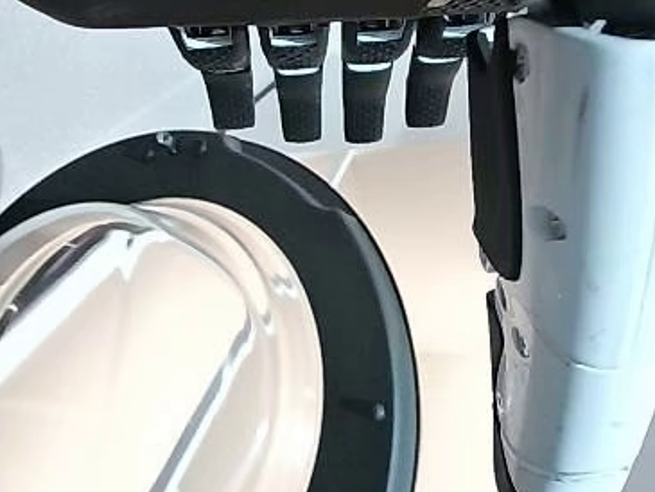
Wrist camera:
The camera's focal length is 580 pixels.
Q1. Please estimate how far point [354, 318] lies from point [58, 241]. Measure in meters.
A1. 0.202

Q2. So how far away from us is point [295, 307] in this picture, in meters?
A2. 0.368

Q3. What depth would a depth sensor at the camera report for point [174, 252], in meters?
A3. 0.366

Q4. From where the camera stands, is point [58, 241] or point [158, 191] closer?
A4. point [58, 241]

Q5. Give the 3D distance separating point [173, 105] and point [15, 246]. Measure in meters.
A5. 0.680

Q6. Is point [354, 318] farther from the camera than point [173, 105], or is it the other way around?
A6. point [173, 105]

Q7. Given 0.9 metres, is point [15, 246] nearer the camera than that?
A7. Yes.

Q8. How much is the distance from point [174, 252] to point [158, 191], in meters?
A8. 0.100

